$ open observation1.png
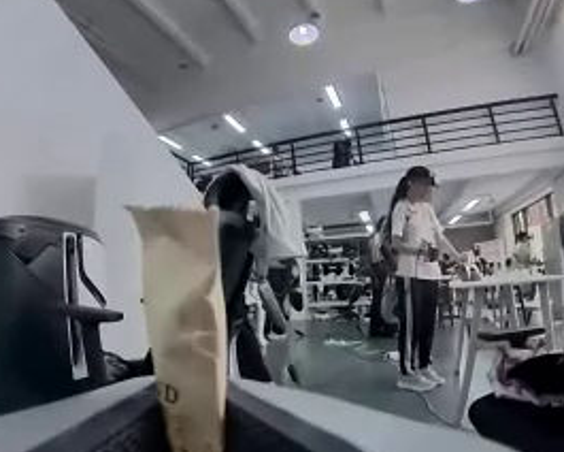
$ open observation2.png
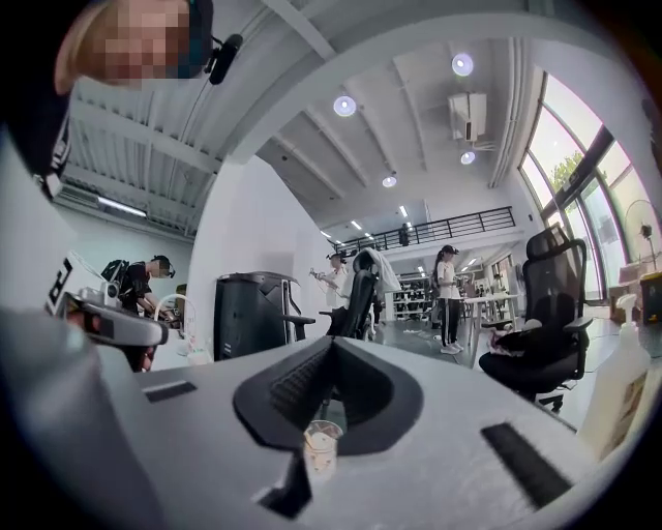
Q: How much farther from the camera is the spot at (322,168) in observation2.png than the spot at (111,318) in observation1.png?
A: 4.94m
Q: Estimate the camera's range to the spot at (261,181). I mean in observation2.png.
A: About 2.73m
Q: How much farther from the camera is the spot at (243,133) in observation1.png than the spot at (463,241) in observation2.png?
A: 3.67m
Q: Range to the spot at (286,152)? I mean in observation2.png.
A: About 4.76m
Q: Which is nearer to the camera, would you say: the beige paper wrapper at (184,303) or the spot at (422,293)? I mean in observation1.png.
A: The beige paper wrapper at (184,303)
